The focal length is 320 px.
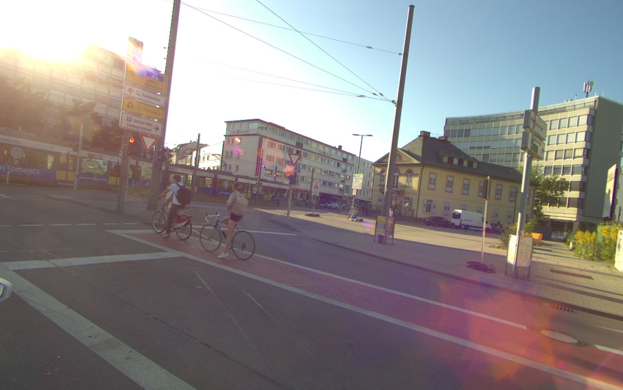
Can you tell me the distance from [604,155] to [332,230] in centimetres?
7427

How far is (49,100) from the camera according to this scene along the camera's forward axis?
44221mm

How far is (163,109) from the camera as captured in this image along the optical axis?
16513 millimetres

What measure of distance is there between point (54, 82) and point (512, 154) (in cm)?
8898

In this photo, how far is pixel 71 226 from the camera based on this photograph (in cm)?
890

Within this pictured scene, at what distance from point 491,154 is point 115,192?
81.9 metres

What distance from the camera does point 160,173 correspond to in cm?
1675

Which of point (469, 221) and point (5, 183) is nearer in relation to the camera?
point (5, 183)

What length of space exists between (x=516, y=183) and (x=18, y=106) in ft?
241

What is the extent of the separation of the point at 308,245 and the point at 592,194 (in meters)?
76.8

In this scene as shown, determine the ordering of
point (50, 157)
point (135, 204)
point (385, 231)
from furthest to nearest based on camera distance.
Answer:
point (50, 157) → point (135, 204) → point (385, 231)

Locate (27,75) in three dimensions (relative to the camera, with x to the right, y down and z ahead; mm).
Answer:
(-37572, -16250, 42125)

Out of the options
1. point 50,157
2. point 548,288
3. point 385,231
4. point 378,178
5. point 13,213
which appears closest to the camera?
point 548,288

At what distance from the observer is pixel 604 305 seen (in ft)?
25.7

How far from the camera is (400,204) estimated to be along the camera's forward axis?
173 ft

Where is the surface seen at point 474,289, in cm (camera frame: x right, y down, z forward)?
(407, 207, 808)

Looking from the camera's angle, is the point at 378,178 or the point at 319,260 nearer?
the point at 319,260

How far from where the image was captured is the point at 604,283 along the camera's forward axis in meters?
10.7

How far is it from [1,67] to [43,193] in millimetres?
36466

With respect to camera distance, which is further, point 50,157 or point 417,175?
point 417,175

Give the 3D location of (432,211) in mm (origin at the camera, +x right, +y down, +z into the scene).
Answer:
(19323, 1220, 51624)

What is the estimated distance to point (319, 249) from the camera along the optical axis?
11.4m

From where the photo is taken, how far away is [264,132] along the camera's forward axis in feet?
219
